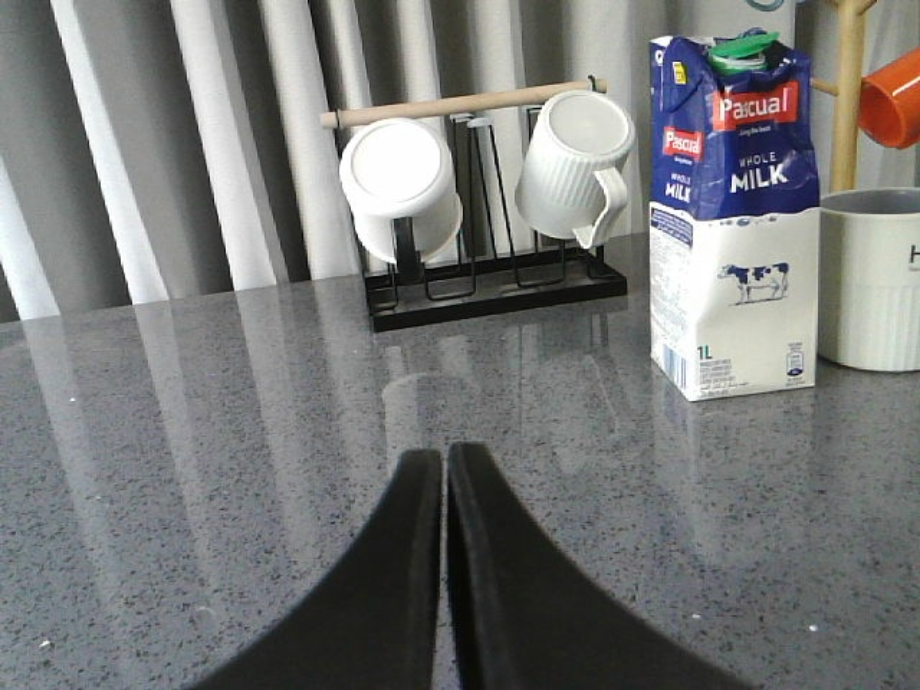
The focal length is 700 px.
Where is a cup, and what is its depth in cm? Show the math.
Pixel: (569, 194)
Edge pixels: (555, 238), (603, 95)
Size in pixels = sqrt((603 - 555)^2 + (238 - 95)^2) = 151 px
Physical size: about 11.9 cm
Depth = focal length * physical size / size in pixels = 700 * 11.9 / 151 = 55.2 cm
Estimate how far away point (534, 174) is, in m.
0.57
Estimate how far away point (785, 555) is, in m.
0.29
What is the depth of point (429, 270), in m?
0.71
